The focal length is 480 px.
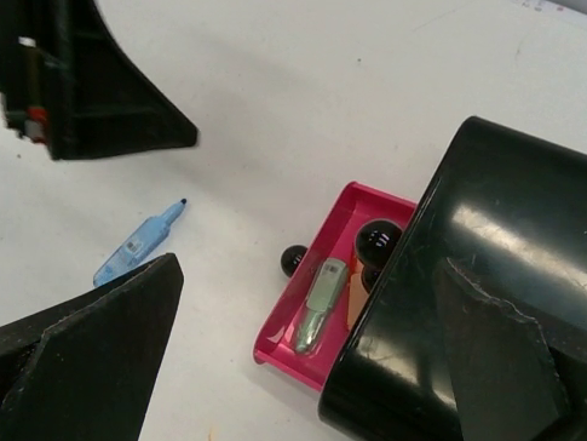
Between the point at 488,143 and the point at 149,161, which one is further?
the point at 149,161

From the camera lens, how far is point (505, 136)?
253 mm

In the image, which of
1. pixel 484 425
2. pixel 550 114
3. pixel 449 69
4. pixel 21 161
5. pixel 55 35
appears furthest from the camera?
pixel 21 161

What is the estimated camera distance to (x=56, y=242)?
0.51 metres

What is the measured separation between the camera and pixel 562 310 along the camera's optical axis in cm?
20.7

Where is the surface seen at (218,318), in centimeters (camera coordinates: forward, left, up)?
(43.5, 6.7, -8.8)

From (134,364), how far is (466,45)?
0.51 meters

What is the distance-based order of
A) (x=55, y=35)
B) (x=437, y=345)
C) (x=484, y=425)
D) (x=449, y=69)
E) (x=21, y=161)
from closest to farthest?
(x=484, y=425), (x=437, y=345), (x=55, y=35), (x=449, y=69), (x=21, y=161)

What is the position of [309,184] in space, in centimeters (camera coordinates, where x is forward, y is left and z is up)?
(47.6, -1.6, 3.6)

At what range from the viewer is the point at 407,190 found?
1.483 ft

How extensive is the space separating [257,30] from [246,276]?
1.043 ft

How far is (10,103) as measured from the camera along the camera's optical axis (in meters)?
0.25

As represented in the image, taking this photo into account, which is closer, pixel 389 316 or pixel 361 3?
pixel 389 316

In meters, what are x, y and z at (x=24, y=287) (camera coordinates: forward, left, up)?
(0.489, 0.267, -0.067)

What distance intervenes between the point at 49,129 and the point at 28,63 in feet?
0.11

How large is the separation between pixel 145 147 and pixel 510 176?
0.675ft

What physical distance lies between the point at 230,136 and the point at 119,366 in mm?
430

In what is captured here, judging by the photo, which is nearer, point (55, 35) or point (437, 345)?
point (437, 345)

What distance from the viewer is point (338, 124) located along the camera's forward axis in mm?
501

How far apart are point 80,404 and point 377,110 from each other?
45.2 centimetres

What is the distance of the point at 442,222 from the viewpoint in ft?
0.78

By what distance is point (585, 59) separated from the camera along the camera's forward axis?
0.48m

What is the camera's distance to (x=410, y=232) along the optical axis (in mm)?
239
